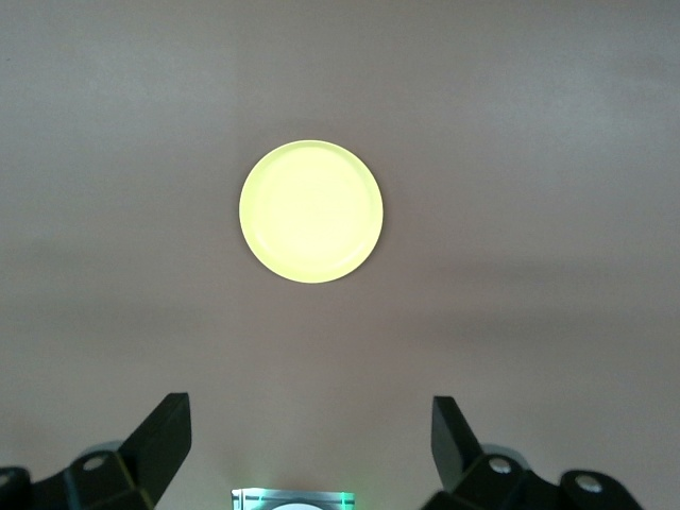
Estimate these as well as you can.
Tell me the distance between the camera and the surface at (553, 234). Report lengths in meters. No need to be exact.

0.56

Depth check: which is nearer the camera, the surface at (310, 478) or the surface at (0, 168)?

surface at (0, 168)

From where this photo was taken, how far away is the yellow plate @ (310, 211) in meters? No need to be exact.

0.55

